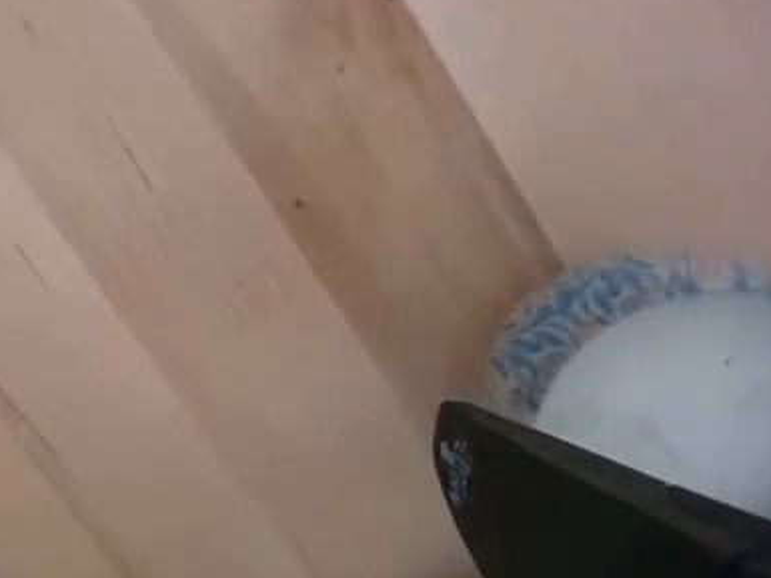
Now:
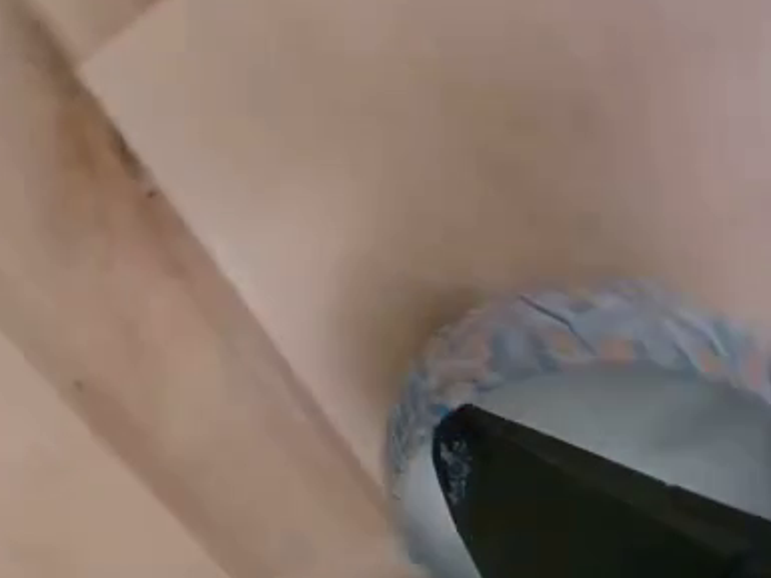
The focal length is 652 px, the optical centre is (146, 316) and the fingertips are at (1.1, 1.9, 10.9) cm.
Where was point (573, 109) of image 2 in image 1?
out of view
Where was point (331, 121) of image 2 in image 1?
out of view
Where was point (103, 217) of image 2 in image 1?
[342, 24]
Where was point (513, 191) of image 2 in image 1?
out of view
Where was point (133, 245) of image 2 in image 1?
[367, 49]
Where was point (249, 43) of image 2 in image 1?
out of view
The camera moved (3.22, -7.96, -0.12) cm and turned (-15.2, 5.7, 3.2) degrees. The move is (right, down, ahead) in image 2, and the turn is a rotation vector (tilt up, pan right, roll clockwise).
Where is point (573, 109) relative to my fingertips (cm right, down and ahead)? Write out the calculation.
Same point in image 1: out of view, so can't triangulate
Estimated depth ≈ 10.3 cm
Right of the camera = (x - centre x) · depth / focal length = (573 - 146) · 10.3 / 652 = 6.7 cm
Down from the camera = (y - centre y) · depth / focal length = (109 - 316) · 10.3 / 652 = -3.3 cm
From the fingertips = (right, down, depth) - fingertips = (6.7, -3.3, 10.3) - (1.1, 1.9, 10.9) = (5.6, -5.2, -0.6) cm
If I closed now, would that point be between the fingertips? no
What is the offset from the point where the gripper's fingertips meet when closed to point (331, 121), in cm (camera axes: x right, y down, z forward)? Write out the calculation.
Same point in image 1: out of view, so can't triangulate
Estimated depth ≈ 10.7 cm
Right of the camera = (x - centre x) · depth / focal length = (331 - 146) · 10.7 / 652 = 3.0 cm
Down from the camera = (y - centre y) · depth / focal length = (121 - 316) · 10.7 / 652 = -3.2 cm
From the fingertips = (right, down, depth) - fingertips = (3.0, -3.2, 10.7) - (1.1, 1.9, 10.9) = (1.9, -5.1, -0.2) cm
If I closed now, would that point be between the fingertips? no
